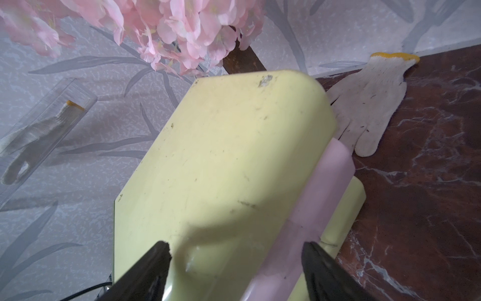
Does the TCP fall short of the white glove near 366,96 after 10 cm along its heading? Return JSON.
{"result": true}
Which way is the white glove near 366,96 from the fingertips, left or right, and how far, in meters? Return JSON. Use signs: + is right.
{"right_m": 0.242}
